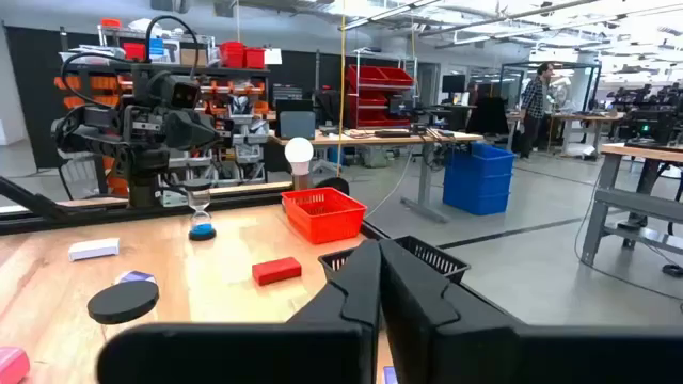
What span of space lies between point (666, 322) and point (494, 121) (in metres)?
3.19

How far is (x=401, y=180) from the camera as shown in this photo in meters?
4.19

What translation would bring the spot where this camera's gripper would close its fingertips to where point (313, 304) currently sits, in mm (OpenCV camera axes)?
(-16, 2, -43)

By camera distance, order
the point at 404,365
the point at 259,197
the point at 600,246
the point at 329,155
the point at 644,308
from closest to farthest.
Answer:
the point at 404,365, the point at 259,197, the point at 644,308, the point at 600,246, the point at 329,155

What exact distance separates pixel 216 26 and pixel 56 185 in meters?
2.63

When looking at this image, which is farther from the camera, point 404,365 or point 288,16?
point 288,16

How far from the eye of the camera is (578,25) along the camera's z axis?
4.86 metres

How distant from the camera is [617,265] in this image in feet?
7.50

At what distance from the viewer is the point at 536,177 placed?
4.59 metres

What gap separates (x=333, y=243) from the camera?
1.937 feet

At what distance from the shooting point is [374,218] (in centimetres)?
305.7

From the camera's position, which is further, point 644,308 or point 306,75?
point 306,75

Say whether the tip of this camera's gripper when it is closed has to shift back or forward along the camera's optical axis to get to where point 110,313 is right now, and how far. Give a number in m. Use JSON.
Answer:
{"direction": "forward", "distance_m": 0.127}

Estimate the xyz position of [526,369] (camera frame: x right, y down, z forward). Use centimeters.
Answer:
(1.9, 1.8, 3.6)

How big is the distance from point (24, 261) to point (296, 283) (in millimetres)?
404

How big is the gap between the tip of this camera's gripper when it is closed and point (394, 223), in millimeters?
2885

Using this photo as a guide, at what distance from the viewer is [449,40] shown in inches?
200.63

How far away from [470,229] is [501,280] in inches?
31.11

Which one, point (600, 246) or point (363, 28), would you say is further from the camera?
point (363, 28)

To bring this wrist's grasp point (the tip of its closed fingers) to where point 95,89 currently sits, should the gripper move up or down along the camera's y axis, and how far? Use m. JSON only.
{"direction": "up", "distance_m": 0.741}

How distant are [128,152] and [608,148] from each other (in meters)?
2.44

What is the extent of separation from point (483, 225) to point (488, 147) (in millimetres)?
765

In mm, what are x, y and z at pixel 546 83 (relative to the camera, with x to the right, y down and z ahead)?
(3055, -1665, 5132)

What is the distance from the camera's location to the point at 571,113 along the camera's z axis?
17.616 ft

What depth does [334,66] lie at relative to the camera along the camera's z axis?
4.59 m

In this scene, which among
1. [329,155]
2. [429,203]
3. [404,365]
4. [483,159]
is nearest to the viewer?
[404,365]

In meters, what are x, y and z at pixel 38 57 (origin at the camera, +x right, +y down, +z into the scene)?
(-3.148, -1.434, 3.561)
